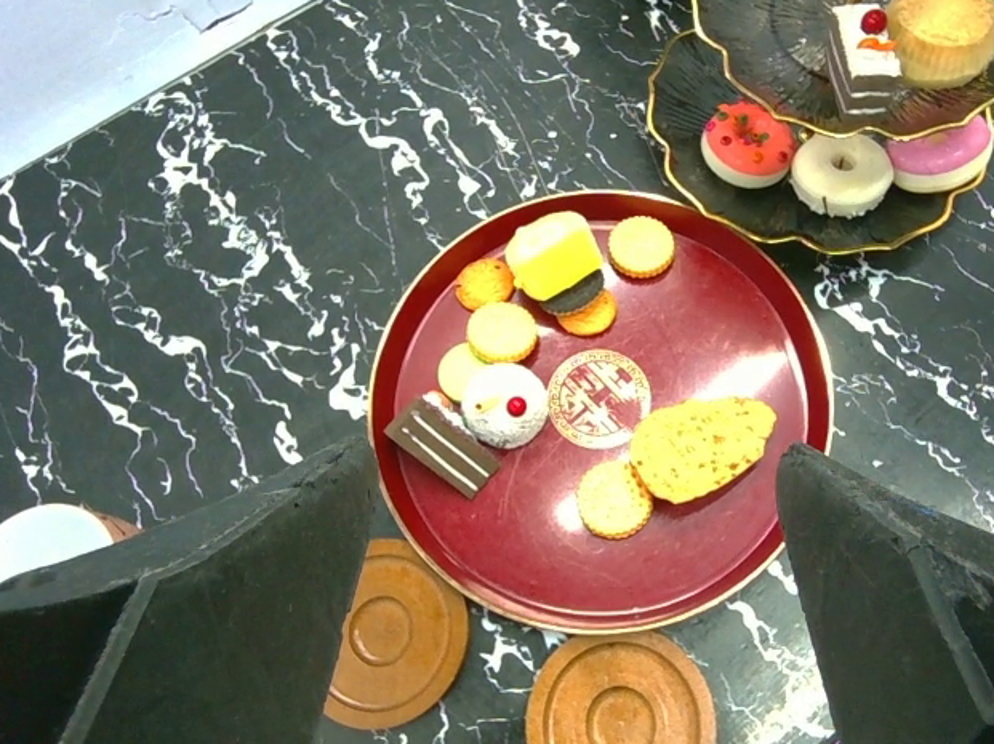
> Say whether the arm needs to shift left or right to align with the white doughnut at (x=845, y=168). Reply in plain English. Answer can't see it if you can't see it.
For the white doughnut at (x=845, y=168), it's right.
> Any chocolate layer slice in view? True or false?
true
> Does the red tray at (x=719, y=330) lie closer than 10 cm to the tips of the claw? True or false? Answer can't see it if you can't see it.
false
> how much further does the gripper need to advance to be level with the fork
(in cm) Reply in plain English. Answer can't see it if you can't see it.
can't see it
